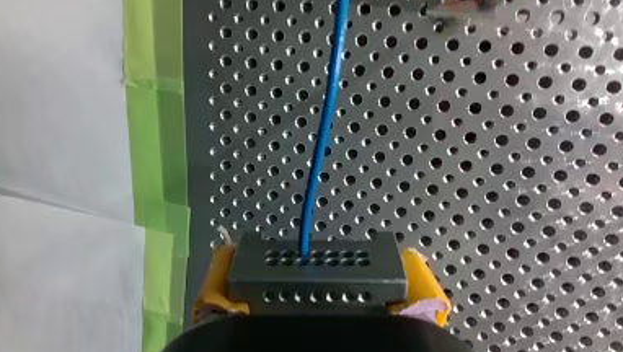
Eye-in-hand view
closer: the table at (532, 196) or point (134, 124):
table at (532, 196)
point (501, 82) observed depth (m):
0.325
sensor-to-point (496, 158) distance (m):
0.338
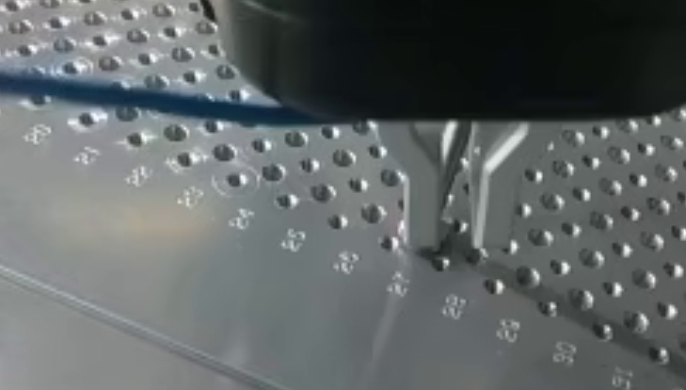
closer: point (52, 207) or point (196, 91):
point (52, 207)
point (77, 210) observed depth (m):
0.294
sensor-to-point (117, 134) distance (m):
0.319
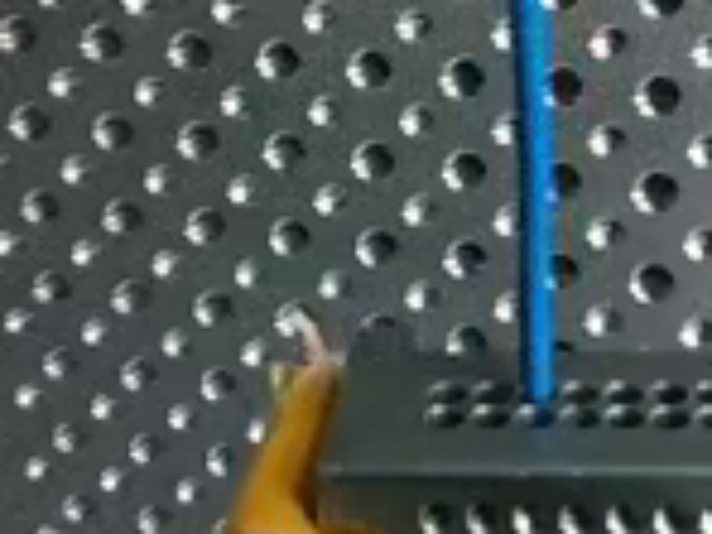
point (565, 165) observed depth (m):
0.292
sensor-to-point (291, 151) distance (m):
0.317
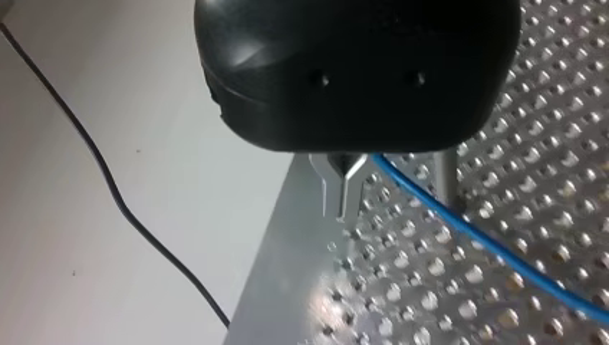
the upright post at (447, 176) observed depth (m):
0.222
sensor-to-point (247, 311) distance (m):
0.270
